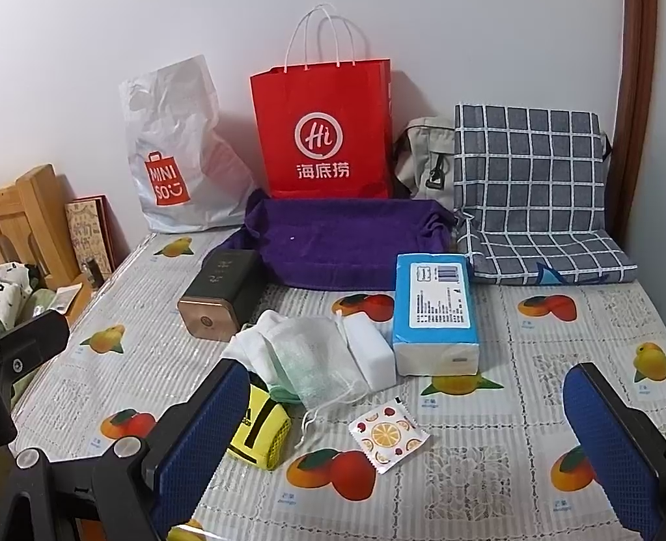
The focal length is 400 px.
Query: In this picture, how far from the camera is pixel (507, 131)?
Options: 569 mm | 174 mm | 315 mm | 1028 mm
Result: 569 mm
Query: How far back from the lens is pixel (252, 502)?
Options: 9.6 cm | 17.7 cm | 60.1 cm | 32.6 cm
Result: 32.6 cm
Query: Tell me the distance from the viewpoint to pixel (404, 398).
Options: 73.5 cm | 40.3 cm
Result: 40.3 cm
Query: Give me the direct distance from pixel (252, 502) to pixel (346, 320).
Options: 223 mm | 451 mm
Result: 223 mm
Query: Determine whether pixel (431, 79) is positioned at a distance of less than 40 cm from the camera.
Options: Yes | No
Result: No
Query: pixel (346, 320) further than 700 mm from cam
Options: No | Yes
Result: No
